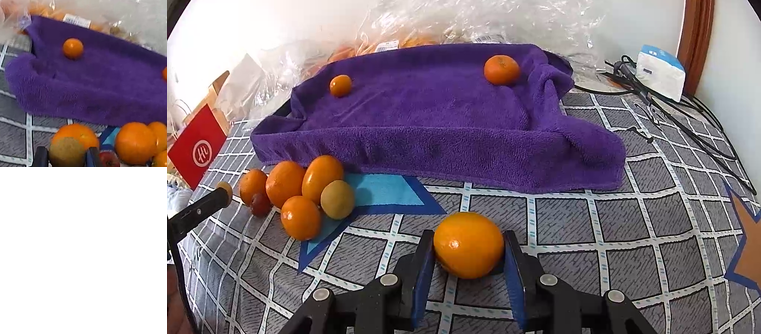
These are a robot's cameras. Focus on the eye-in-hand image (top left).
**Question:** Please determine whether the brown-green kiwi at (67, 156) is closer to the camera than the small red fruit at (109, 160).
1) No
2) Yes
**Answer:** 2)

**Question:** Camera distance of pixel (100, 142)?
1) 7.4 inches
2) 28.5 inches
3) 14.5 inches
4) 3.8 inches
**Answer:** 1)

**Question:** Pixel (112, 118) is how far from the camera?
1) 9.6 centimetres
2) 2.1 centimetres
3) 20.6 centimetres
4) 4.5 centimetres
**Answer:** 3)

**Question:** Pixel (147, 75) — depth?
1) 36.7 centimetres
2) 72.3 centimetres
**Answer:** 1)

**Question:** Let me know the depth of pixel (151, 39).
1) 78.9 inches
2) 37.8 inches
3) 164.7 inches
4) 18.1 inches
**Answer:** 4)

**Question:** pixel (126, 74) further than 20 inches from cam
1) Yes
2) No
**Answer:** 2)

